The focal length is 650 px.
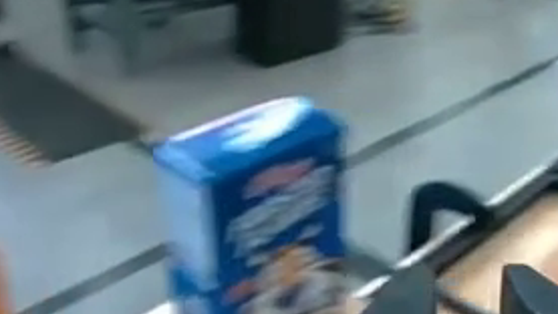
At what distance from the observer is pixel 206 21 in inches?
177.65

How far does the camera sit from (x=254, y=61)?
151.48 inches

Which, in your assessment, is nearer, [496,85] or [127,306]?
[127,306]

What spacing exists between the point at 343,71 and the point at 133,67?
3.724ft

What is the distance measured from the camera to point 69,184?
2660mm

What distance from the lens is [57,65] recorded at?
3845 millimetres

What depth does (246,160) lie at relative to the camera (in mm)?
262

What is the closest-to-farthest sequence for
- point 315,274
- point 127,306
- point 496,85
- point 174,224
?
point 174,224, point 315,274, point 127,306, point 496,85

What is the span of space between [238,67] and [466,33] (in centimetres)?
157.6

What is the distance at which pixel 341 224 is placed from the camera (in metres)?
0.309

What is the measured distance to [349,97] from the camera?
336.3 cm

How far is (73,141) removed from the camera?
2.987m

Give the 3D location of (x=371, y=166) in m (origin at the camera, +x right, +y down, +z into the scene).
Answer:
(0.390, 0.038, 2.701)

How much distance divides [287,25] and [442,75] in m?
0.908

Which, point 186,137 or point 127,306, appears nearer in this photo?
point 186,137

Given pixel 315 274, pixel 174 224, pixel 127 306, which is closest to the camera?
pixel 174 224

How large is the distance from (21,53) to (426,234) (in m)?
3.715

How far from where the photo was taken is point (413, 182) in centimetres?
256.1

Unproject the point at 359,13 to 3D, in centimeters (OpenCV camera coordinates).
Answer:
(56.9, -99.6, 454.1)

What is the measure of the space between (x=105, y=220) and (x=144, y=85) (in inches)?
50.78

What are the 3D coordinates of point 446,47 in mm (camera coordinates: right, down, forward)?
(1054, -694, 4025)

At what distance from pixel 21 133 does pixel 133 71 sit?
32.16 inches

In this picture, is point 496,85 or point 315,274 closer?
point 315,274
